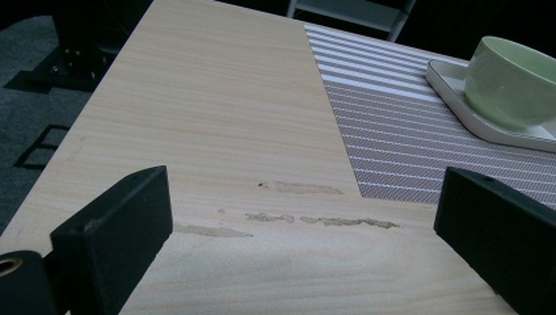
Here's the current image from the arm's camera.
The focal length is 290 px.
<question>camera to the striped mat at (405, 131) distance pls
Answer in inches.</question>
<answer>That's 10.6 inches.</answer>
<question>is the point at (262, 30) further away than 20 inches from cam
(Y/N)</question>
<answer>N</answer>
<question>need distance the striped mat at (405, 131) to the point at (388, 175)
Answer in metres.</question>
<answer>About 0.072 metres.</answer>
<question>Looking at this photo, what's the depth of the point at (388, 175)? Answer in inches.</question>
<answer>Roughly 8.7 inches from the viewpoint.</answer>
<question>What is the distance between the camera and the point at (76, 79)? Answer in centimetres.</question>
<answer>Its depth is about 121.6 centimetres.</answer>
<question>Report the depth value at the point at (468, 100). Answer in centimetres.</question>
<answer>Maybe 32.8 centimetres.</answer>
